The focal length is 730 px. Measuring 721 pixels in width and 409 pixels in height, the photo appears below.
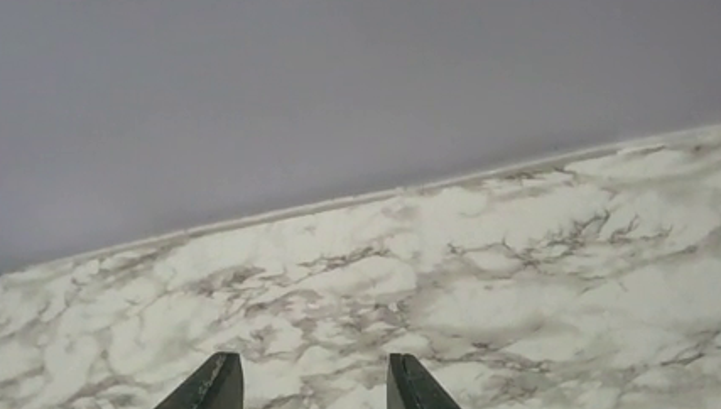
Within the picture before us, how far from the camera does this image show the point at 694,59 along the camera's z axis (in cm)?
65.3

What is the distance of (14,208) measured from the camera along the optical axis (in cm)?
89.7

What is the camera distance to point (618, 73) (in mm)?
670

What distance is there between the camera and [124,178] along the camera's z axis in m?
0.839

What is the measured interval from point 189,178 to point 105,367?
0.228 m

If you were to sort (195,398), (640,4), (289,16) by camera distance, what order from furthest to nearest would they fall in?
1. (289,16)
2. (640,4)
3. (195,398)

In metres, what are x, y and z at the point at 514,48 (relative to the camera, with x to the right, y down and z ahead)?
(0.134, -0.135, 0.663)

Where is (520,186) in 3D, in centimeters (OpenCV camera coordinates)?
(15.7, -1.6, 72.8)

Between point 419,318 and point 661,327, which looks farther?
point 419,318

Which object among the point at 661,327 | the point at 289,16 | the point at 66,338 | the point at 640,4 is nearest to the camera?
the point at 661,327

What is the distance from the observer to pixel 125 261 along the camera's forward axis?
89.4 cm

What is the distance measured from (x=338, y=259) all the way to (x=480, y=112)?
7.98 inches

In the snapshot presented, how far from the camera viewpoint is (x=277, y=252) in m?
0.800

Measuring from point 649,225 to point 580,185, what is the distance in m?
0.084

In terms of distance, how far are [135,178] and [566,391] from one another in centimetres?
52.8

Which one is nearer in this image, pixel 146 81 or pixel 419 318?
pixel 419 318

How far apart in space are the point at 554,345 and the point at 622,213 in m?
0.146

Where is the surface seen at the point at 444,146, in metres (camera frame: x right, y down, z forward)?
(0.085, -0.057, 0.756)

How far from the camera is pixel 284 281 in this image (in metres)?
0.765

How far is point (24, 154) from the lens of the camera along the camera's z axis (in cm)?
82.6

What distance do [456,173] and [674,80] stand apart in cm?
22.3

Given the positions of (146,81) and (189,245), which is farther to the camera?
(189,245)

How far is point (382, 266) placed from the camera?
2.381 feet
